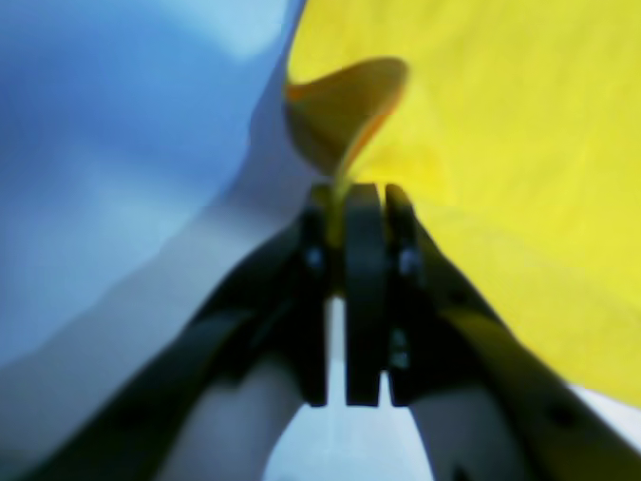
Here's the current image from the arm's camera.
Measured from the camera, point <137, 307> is 19.0 centimeters away.
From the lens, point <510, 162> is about 19.4 centimeters away.
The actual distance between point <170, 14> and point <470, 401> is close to 17.3 centimeters.
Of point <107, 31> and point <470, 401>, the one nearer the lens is point <470, 401>.
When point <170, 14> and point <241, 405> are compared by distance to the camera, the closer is point <241, 405>.
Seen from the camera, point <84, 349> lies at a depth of 18.8 centimeters.
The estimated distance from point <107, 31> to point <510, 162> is 15.3 centimeters.
